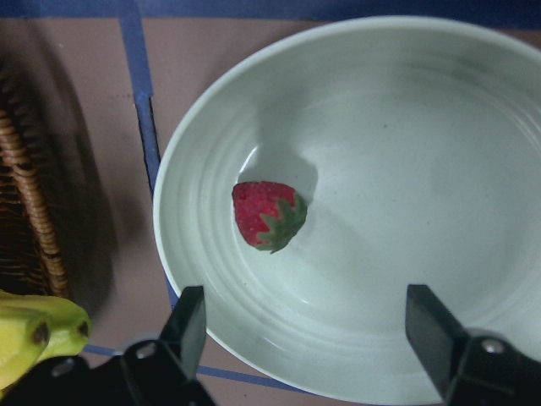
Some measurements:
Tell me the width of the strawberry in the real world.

1.2 inches

